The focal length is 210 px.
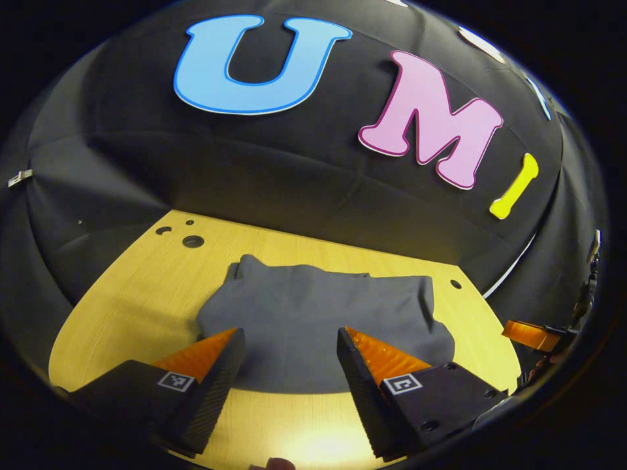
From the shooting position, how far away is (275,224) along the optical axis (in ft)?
1.87

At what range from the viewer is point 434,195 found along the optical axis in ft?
1.57

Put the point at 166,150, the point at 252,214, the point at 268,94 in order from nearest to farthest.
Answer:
1. the point at 268,94
2. the point at 166,150
3. the point at 252,214

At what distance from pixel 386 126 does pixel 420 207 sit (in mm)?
262

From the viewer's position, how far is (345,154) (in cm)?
40.9

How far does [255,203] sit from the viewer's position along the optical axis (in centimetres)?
51.2

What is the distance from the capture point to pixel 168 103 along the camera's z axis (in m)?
0.27

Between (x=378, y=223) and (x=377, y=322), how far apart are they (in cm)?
30.2

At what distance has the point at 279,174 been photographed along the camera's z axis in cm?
44.5

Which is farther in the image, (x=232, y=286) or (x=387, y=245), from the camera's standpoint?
(x=387, y=245)

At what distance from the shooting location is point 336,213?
0.54 metres

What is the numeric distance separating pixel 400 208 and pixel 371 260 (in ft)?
0.63

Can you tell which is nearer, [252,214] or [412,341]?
[412,341]

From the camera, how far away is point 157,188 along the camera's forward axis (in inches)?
17.69

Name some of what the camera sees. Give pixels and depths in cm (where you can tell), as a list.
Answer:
- grey garment (313, 319)
- desk (138, 299): 26.2 cm

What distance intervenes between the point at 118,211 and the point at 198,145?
354 millimetres

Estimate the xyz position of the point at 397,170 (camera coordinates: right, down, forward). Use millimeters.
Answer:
(194, -166, 432)

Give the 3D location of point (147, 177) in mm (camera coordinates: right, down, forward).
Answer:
(-438, -181, 412)
